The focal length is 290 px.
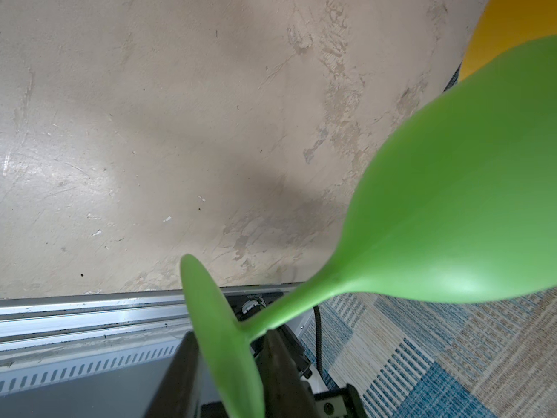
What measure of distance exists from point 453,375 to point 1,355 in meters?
0.751

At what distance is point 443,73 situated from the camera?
24.54 inches

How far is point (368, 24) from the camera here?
1.325 feet

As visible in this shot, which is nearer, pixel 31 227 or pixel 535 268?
pixel 535 268

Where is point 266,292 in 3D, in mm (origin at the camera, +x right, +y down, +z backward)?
(-30, 153, -594)

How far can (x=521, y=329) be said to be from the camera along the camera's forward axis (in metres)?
0.605

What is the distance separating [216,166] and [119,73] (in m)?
0.151

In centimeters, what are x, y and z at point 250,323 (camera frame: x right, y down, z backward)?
(-1.1, 3.9, -10.8)

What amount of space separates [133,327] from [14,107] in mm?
315

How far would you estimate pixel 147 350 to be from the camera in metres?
0.440

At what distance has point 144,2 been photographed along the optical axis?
21.1 cm

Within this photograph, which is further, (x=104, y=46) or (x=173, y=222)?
(x=173, y=222)

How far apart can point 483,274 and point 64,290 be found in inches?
14.37

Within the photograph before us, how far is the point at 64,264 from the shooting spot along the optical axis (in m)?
0.279

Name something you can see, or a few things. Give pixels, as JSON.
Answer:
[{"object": "glass", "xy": [503, 178]}]

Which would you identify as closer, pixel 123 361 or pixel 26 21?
pixel 26 21

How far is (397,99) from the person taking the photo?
1.828 feet

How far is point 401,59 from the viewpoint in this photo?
50.1 centimetres
